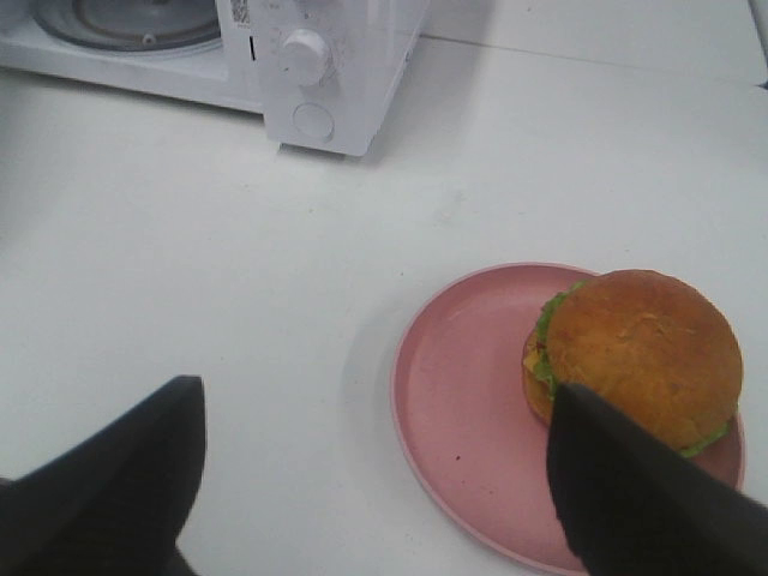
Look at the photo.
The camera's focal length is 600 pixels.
> Gripper-frame vertical error to the pink plate @ (480, 445)?
15.9 centimeters down.
> Give the horizontal offset in the image from the fingertips to the burger @ (636, 361).
12.4 centimeters to the right.
> how much left or right till im lined up with the pink plate @ (480, 445)
6.2 centimeters to the right.
> Tell me the distance between the camera and the pink plate @ (480, 445).
36.4 centimeters.
> Estimate depth: the burger @ (636, 361).
28.9 centimeters.
